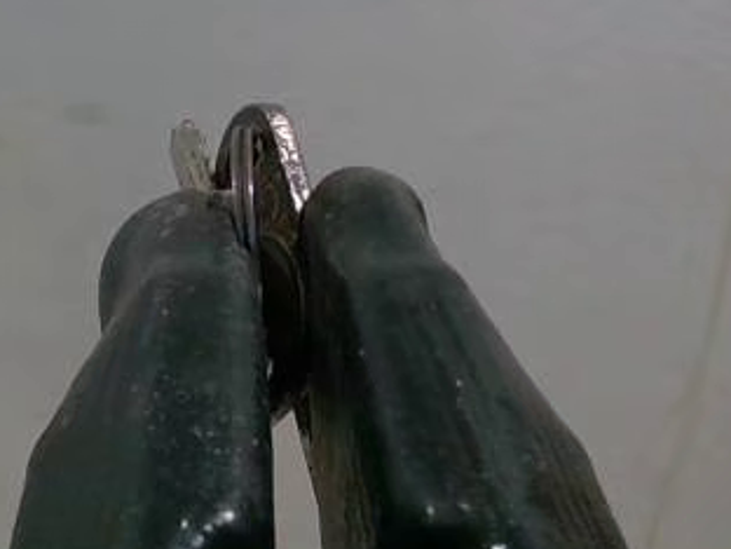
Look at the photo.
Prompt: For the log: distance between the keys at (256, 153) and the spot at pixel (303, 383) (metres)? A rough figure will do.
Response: 0.03

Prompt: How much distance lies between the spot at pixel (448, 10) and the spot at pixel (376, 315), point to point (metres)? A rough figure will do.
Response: 0.60

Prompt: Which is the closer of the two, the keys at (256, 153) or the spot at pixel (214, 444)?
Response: spot at pixel (214, 444)

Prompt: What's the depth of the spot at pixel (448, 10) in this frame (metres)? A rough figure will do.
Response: 0.64

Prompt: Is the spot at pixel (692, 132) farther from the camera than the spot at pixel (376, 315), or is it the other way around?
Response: spot at pixel (692, 132)

